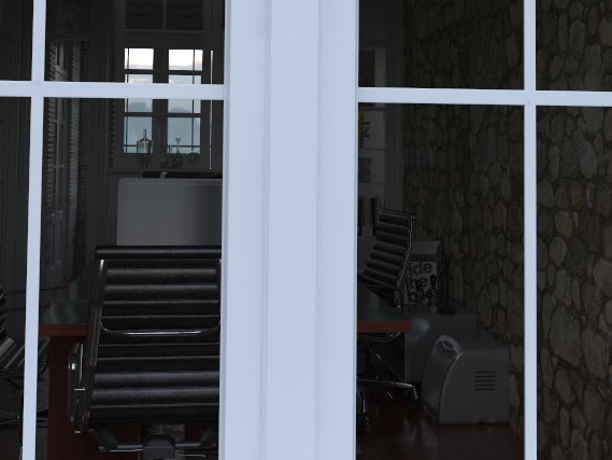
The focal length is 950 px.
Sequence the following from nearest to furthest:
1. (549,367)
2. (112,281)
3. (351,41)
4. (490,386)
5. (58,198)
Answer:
(351,41), (112,281), (549,367), (490,386), (58,198)

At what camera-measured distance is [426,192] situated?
6.44 metres

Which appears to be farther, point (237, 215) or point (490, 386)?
point (490, 386)

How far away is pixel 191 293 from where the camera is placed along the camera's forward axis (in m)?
3.10

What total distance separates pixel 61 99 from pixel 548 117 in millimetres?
6372

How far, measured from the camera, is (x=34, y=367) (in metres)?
1.39

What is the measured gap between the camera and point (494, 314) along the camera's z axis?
505 cm

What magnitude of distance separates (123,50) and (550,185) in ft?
13.1

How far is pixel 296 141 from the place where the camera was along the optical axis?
137 centimetres

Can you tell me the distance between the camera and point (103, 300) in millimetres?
3069

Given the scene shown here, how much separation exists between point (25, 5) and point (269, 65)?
19.1ft

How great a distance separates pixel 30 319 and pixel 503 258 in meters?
3.78

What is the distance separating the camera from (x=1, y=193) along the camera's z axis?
6523 millimetres

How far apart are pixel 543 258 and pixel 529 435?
2.95 m

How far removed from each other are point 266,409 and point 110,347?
1.84 m

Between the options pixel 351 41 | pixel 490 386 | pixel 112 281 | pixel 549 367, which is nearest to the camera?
pixel 351 41

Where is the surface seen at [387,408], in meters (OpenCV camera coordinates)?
(0.43, 0.92, 5.13)

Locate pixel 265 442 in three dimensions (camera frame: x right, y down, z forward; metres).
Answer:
(-0.06, 0.30, 1.40)

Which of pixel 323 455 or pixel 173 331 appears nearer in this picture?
pixel 323 455

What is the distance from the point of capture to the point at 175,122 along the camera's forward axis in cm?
724

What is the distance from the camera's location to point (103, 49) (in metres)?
6.77

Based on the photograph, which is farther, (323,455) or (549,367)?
(549,367)

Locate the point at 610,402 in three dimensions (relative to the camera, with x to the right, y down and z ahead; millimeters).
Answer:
(1148, 641, 3717)
